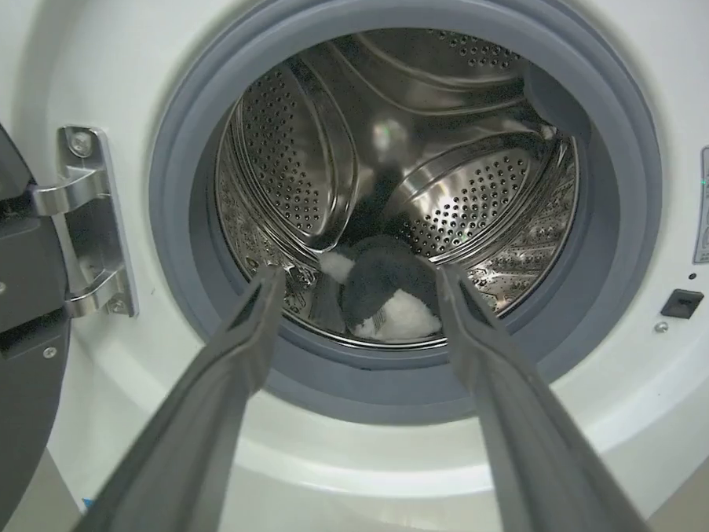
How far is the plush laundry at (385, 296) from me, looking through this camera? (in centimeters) around 49.3 cm
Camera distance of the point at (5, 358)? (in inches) around 8.8 in
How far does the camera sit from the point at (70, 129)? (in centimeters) around 22.9 cm
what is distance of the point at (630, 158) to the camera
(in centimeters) around 20.7 cm
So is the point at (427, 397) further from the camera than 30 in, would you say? no
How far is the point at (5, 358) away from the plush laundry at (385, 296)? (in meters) around 0.361 m
